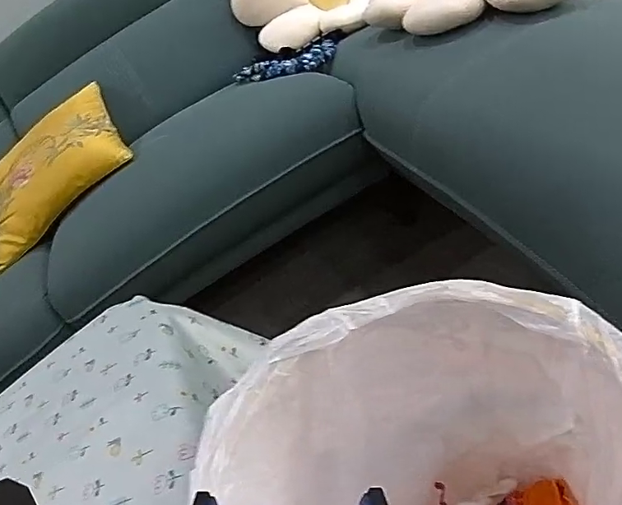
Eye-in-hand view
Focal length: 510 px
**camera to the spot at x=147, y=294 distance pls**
93.2 centimetres

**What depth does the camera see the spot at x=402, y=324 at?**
31.8 centimetres

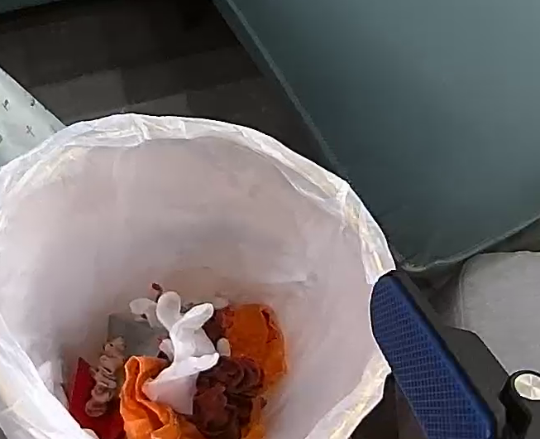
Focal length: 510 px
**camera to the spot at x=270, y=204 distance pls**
37.9 centimetres

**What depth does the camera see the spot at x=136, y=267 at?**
44.2 centimetres

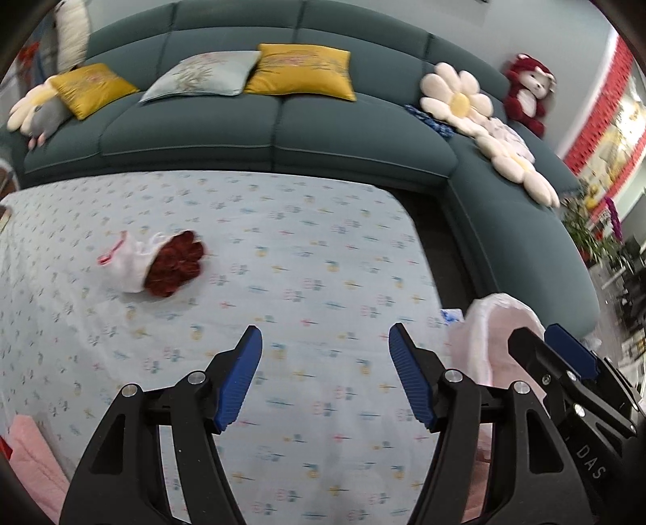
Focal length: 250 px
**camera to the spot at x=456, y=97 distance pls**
101.1 centimetres

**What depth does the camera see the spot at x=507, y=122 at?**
114.2 centimetres

